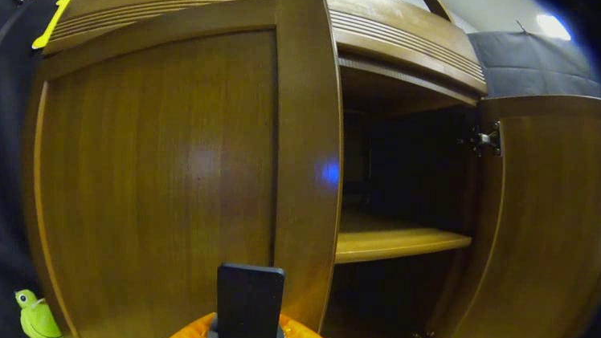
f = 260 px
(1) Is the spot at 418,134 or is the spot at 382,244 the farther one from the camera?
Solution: the spot at 418,134
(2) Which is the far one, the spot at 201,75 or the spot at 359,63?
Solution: the spot at 359,63
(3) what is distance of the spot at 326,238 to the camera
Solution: 13.8 cm
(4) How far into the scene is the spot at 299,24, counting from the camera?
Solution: 13.9 cm
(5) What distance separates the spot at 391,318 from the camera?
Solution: 44.8 cm
